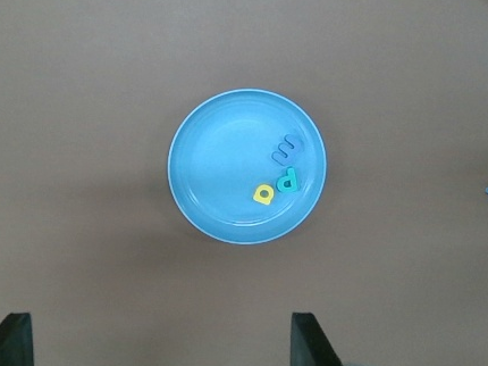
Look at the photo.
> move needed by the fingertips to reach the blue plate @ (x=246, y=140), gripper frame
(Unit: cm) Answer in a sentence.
To touch the blue plate, the robot must shift its gripper 8.1 centimetres to the right, 4.7 centimetres up and 40.1 centimetres forward.
